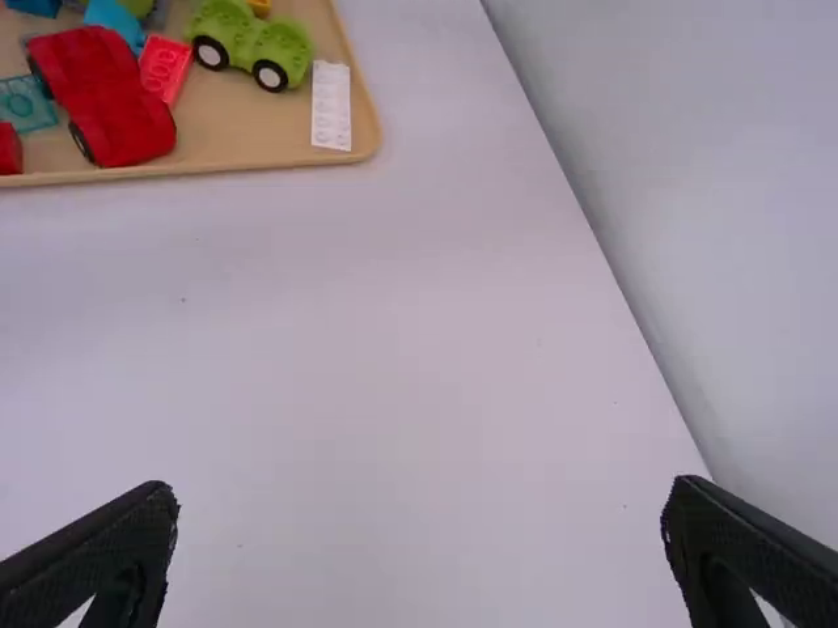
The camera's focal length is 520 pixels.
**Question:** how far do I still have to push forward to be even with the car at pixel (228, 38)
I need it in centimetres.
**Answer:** 38.5 cm

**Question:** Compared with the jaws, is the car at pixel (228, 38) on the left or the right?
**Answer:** Left

